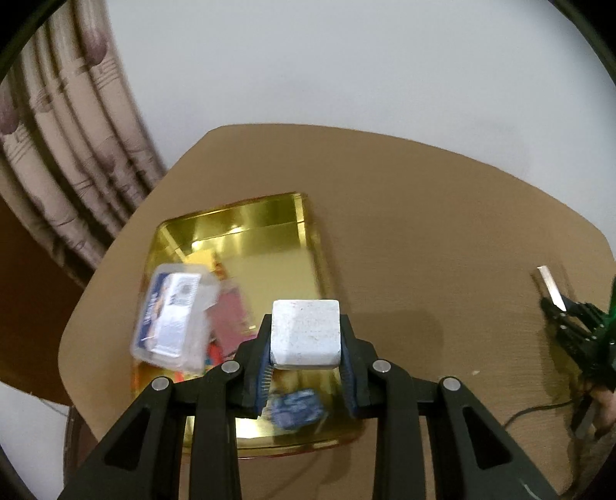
[INFO] point column 164, row 284 to the white speckled block at column 305, row 333 dist: 5.8in
[INFO] camera-to-plain white wall at column 347, row 58 distance: 11.3in
[INFO] sensor-to-white speckled block at column 305, row 333 distance: 3.8in
[INFO] point column 370, row 198 or the printed label at column 171, row 315 farther away: Point column 370, row 198
[INFO] distance camera to point column 433, row 201: 12.2in
[INFO] viewer distance to point column 164, row 284: 7.0in
